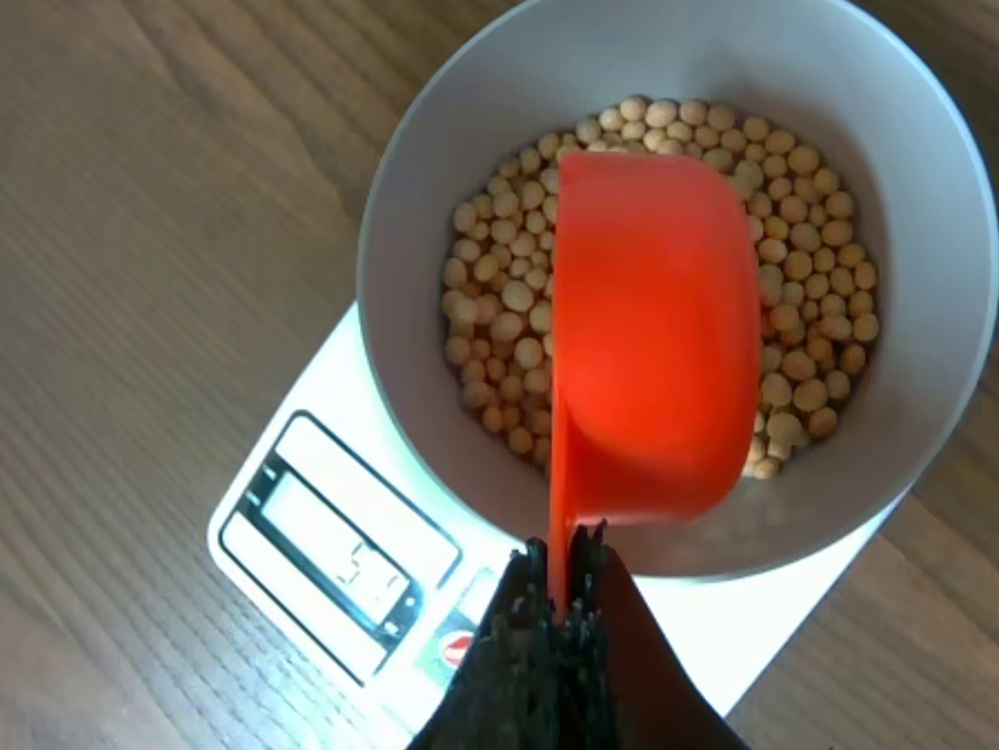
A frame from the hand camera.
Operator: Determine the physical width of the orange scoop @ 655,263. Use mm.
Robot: 28 millimeters.
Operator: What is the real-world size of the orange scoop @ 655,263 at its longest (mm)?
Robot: 54 millimeters.
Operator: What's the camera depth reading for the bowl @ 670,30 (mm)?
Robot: 153 millimeters.
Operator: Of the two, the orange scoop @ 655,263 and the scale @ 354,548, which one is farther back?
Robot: The scale.
